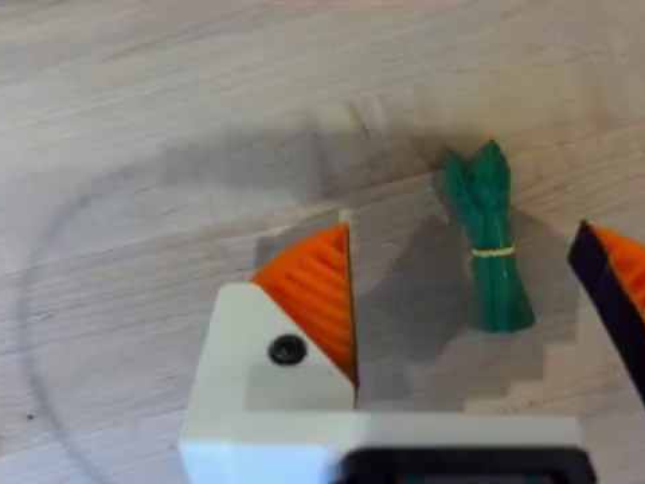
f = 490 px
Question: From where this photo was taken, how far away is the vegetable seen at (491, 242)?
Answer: ~19.8 centimeters

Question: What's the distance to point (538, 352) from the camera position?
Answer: ~25.2 centimeters

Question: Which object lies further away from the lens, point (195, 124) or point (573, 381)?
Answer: point (573, 381)

